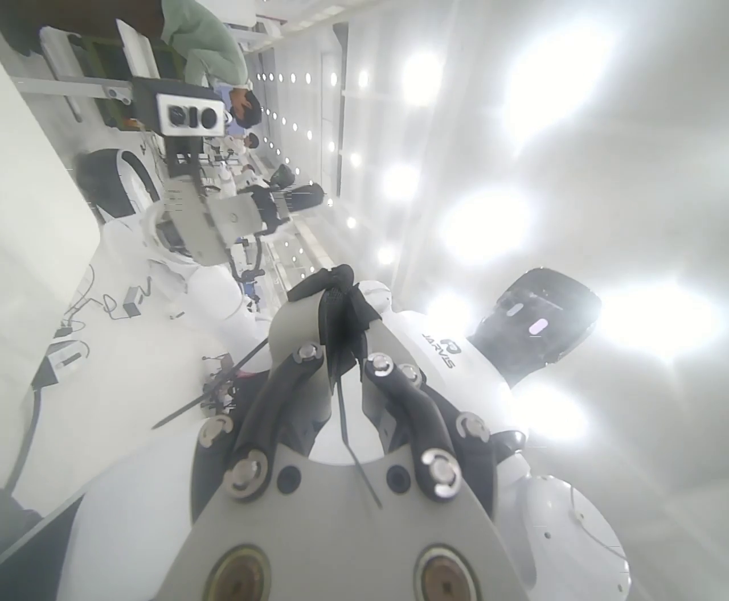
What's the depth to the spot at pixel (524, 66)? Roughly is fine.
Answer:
about 2.7 m
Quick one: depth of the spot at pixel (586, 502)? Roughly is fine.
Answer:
about 0.3 m
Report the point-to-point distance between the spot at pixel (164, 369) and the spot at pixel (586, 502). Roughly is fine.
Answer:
about 2.9 m
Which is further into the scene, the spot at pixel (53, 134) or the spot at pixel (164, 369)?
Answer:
the spot at pixel (164, 369)
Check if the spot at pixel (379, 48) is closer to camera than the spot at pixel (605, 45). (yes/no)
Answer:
no
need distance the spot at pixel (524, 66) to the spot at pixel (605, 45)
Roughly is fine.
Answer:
about 0.7 m
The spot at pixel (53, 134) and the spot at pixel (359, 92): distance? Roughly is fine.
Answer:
about 4.7 m
